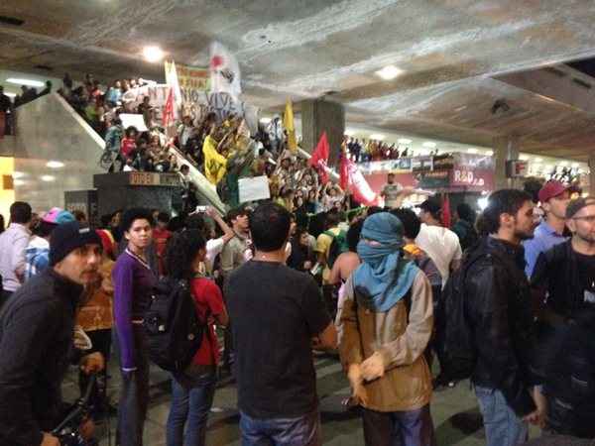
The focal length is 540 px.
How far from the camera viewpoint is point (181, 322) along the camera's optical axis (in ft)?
11.0

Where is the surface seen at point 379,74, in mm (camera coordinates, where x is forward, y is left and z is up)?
(15039, -2263, 4100)

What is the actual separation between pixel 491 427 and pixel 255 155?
10.7 m

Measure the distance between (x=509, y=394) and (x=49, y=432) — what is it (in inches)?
85.1

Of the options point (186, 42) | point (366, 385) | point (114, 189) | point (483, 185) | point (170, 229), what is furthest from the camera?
point (483, 185)

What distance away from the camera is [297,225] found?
877cm

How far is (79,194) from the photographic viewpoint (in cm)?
1007

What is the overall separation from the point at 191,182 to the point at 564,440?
1013 cm

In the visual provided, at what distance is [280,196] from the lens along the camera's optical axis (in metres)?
12.1

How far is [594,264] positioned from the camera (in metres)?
3.31

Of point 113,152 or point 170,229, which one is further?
point 113,152

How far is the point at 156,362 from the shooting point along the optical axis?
11.0ft

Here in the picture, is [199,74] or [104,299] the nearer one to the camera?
[104,299]

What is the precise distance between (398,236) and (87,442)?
1.86 metres

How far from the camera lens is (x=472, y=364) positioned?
2.92 metres

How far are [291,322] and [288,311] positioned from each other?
55mm

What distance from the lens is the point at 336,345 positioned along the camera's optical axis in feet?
8.95

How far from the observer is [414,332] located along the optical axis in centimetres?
286

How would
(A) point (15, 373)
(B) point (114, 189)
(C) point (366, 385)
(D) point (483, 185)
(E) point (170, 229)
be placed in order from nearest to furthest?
(A) point (15, 373), (C) point (366, 385), (E) point (170, 229), (B) point (114, 189), (D) point (483, 185)

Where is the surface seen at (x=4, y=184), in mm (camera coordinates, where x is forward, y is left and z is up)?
(14992, 8080, 1053)

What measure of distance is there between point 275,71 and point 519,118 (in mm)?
10704

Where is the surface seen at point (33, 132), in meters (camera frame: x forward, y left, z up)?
(13.18, 6.41, 2.20)

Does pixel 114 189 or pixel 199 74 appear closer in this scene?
pixel 114 189
